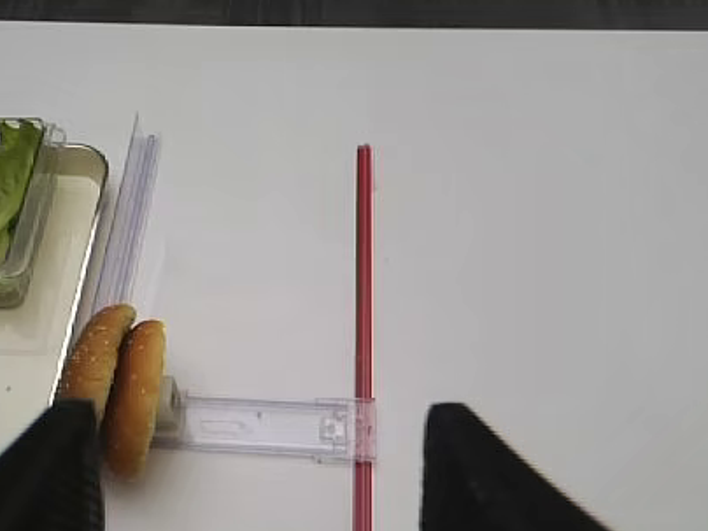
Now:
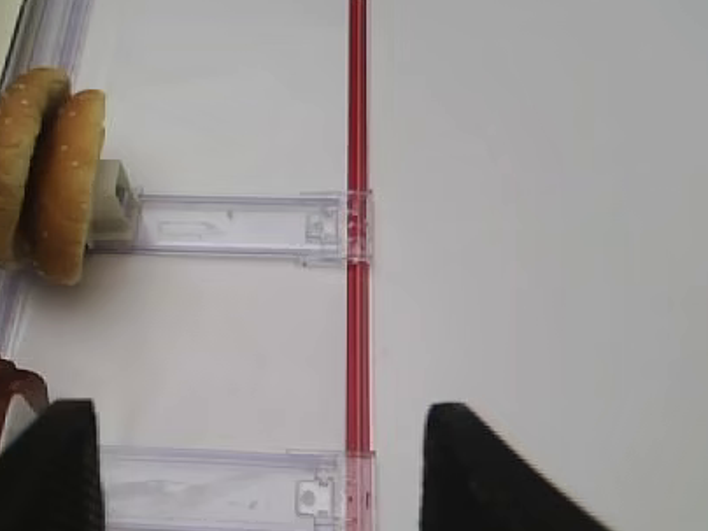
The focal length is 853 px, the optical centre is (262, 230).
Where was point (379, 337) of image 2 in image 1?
[381, 529]
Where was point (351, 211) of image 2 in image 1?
[358, 415]
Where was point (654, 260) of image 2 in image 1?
[605, 466]
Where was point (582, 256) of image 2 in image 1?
[546, 461]
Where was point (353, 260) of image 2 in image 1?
[359, 459]
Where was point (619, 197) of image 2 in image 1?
[577, 409]
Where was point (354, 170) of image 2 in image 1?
[360, 379]
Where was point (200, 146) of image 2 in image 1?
[235, 352]
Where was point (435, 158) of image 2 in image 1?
[427, 369]
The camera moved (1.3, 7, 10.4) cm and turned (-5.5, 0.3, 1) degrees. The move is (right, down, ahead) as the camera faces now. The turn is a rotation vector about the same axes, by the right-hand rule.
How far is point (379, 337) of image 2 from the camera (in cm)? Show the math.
In image 1: (381, 529)
Lens distortion: small
With the camera's turn undone = (381, 529) rotated by (5.5, -0.3, -1) degrees = (378, 438)
Shift in y = 438 - 337 = 101 px
Pixels from centre = 438 - 230 = 208 px
Depth = (focal length * move down - pixels from centre * move ahead) / shift = (853 * 7 - 208 * 10.4) / 101 = (5971 - 2163.2) / 101 = 3807.8 / 101 = 37.7 cm
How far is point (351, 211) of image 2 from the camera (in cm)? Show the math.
In image 1: (358, 415)
Lens distortion: small
With the camera's turn undone = (358, 415) rotated by (5.5, -0.3, -1) degrees = (354, 329)
Shift in y = 329 - 211 = 118 px
Pixels from centre = 329 - 230 = 99 px
Depth = (focal length * move down - pixels from centre * move ahead) / shift = (853 * 7 - 99 * 10.4) / 118 = (5971 - 1029.6) / 118 = 4941.4 / 118 = 41.9 cm
